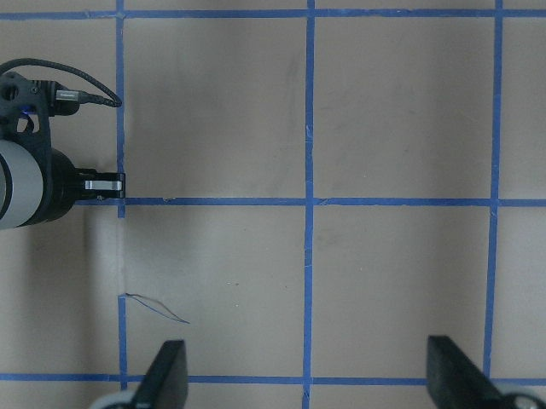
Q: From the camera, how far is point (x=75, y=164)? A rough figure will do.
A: Somewhere near 52 centimeters.
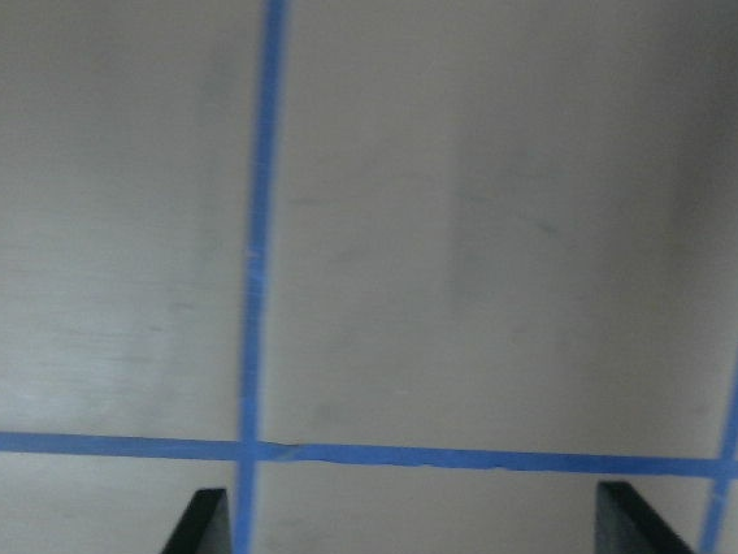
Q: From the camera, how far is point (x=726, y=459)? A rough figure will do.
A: Somewhere near 30 centimeters.
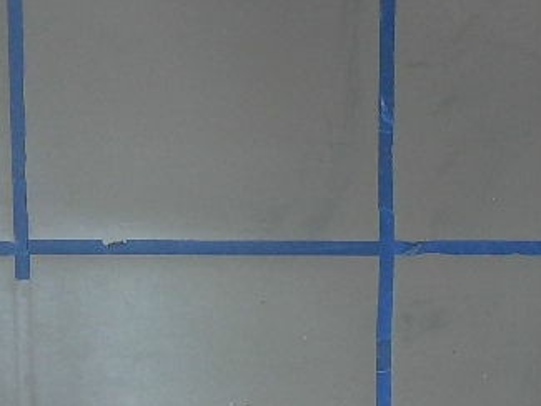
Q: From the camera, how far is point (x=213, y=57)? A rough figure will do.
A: Somewhere near 52 centimeters.
